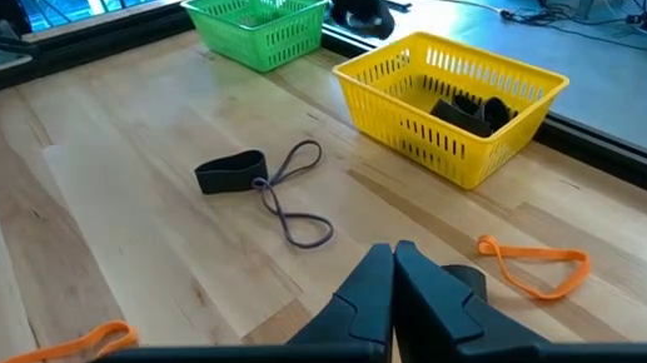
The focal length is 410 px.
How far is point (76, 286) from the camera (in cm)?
25.6
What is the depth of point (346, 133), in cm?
36.7
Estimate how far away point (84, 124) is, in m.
0.402
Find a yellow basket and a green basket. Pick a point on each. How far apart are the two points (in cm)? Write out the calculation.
Yellow basket: pixel (426, 69), depth: about 39.5 cm
Green basket: pixel (269, 38), depth: about 43.6 cm
Gap across the image: about 16.7 cm
Depth gap = 43.6 - 39.5 = 4.1 cm
Straight-line distance = sqrt(gap across the image^2 + depth gap^2) = sqrt(16.7^2 + 4.1^2) = 17.2 cm
